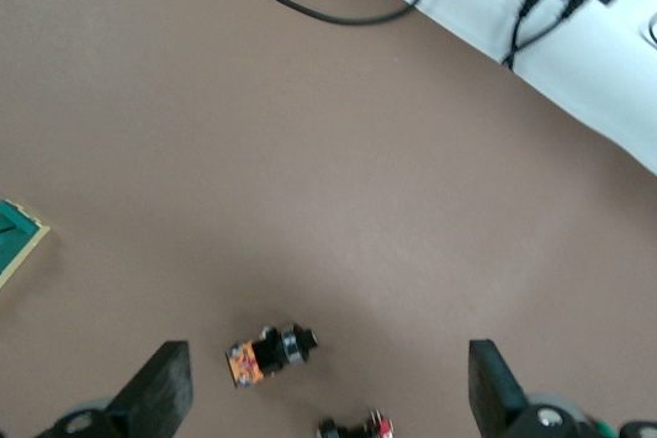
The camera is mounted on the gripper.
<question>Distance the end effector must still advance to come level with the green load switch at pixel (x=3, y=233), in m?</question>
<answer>To be level with the green load switch at pixel (x=3, y=233), the gripper must still advance 0.254 m.</answer>
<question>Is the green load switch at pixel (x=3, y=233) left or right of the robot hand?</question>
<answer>Relative to the end effector, the green load switch at pixel (x=3, y=233) falls on the left.</answer>
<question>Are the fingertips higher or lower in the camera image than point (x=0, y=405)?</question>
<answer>The fingertips are higher in the camera image.</answer>
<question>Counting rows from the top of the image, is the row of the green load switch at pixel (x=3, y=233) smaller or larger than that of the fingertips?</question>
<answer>The row number is smaller for the green load switch at pixel (x=3, y=233).</answer>
